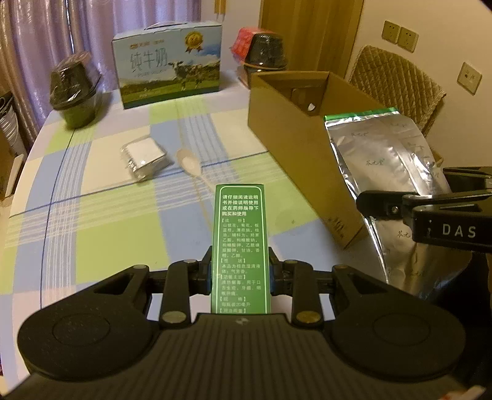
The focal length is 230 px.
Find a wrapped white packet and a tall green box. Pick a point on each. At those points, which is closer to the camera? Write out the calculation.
Wrapped white packet: pixel (144, 158), depth ≈ 37.1 cm
Tall green box: pixel (239, 242), depth ≈ 11.9 cm
Depths: 11.9 < 37.1
Closer to the camera: tall green box
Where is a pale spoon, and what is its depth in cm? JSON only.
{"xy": [191, 164], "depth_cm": 40.6}
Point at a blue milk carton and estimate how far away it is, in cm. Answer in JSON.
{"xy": [169, 64], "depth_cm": 49.2}
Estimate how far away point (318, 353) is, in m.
0.045
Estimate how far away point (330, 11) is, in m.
0.653
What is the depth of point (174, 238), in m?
0.314
